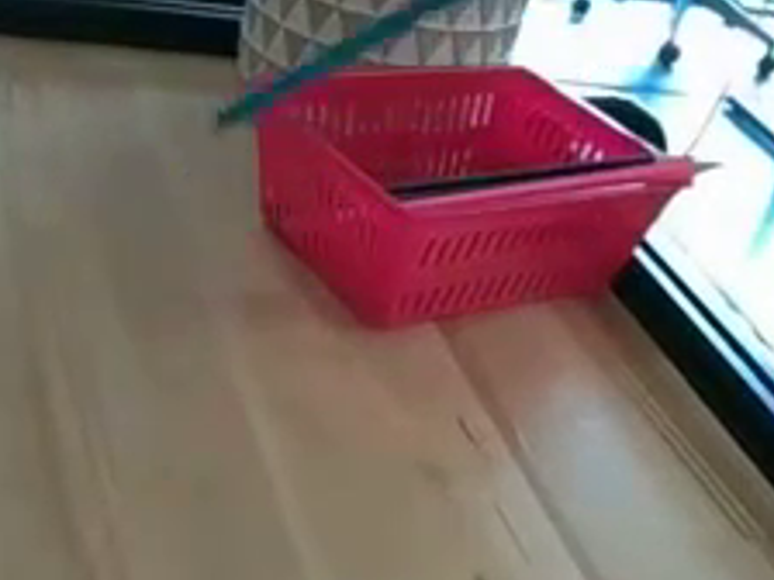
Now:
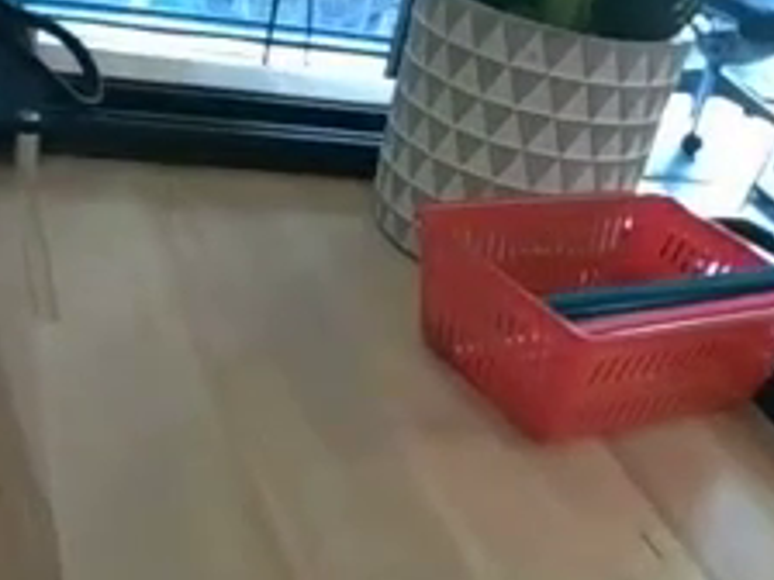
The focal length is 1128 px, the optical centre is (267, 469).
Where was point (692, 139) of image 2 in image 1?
[670, 49]
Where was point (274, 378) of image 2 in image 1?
[88, 255]
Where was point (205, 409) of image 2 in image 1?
[5, 285]
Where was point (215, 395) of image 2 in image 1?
[19, 271]
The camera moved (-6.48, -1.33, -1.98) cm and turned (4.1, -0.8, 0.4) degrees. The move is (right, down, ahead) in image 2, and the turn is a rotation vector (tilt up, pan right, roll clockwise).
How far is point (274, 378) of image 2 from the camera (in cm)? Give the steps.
Same point in image 1: (88, 255)
Lens distortion: small
Without the rotation = (88, 255) rotated by (-4.1, 0.8, -0.4) degrees = (105, 339)
Disparity in x = 105 - 274 = -169 px
Pixels from centre = 105 - 267 = -162 px
Depth = (focal length × move right - pixels from centre × move ahead) / disparity = (1128 × (-6.48) - (-162) × (-1.98)) / (-169) = (-7309.44 - 320.76) / (-169) = -7630.2 / (-169) = 45.1 cm
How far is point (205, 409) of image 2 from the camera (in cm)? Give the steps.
Same point in image 1: (5, 285)
Lens distortion: small
Without the rotation = (5, 285) rotated by (-4.1, 0.8, -0.4) degrees = (23, 369)
Disparity in x = 23 - 205 = -182 px
Pixels from centre = 23 - 267 = -244 px
Depth = (focal length × move right - pixels from centre × move ahead) / disparity = (1128 × (-6.48) - (-244) × (-1.98)) / (-182) = (-7309.44 - 483.12) / (-182) = -7792.56 / (-182) = 42.8 cm
